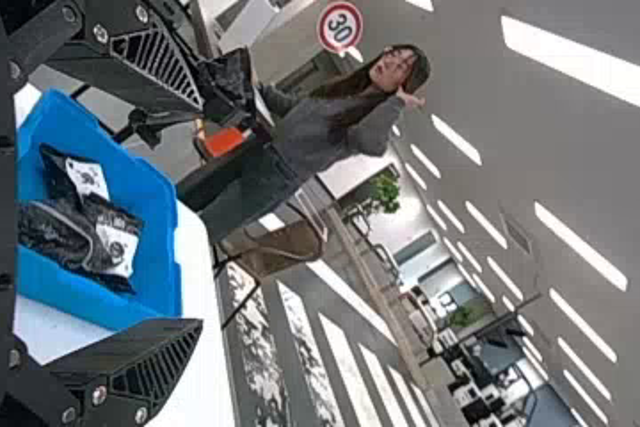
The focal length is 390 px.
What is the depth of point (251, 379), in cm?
211.4
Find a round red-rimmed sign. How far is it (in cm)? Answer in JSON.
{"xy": [340, 20], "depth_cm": 370.2}
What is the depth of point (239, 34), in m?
1.386
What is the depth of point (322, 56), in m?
6.266
